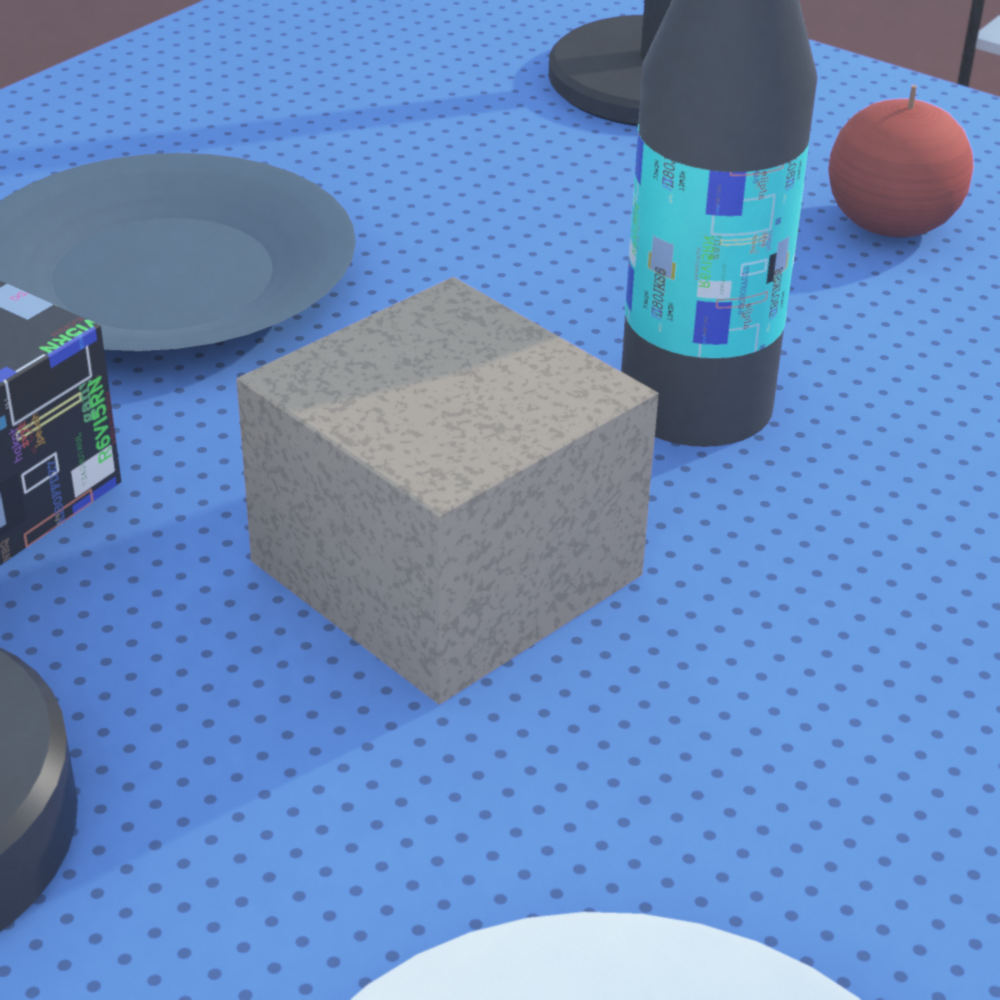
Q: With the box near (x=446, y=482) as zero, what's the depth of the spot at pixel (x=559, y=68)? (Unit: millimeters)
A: 376
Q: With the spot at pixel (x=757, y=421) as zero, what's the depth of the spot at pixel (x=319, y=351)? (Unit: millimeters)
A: -97
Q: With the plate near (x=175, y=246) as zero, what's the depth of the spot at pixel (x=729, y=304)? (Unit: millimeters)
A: -140
